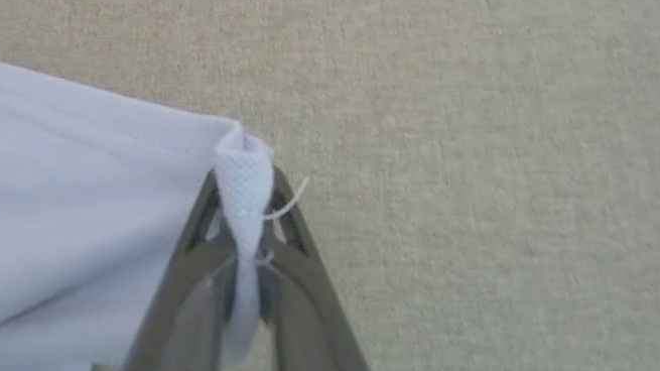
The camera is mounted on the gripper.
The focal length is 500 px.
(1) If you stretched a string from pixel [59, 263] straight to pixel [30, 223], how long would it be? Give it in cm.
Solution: 1.9 cm
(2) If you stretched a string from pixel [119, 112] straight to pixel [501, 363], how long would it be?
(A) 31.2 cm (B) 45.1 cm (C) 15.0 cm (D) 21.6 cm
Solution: C
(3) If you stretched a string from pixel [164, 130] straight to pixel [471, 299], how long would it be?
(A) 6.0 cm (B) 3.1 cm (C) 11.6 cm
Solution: C
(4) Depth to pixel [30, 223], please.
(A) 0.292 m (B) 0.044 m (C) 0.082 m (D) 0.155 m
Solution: D
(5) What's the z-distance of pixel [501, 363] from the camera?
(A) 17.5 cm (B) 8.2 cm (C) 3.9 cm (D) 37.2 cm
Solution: A
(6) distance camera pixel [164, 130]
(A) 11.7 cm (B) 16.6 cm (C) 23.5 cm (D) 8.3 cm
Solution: B
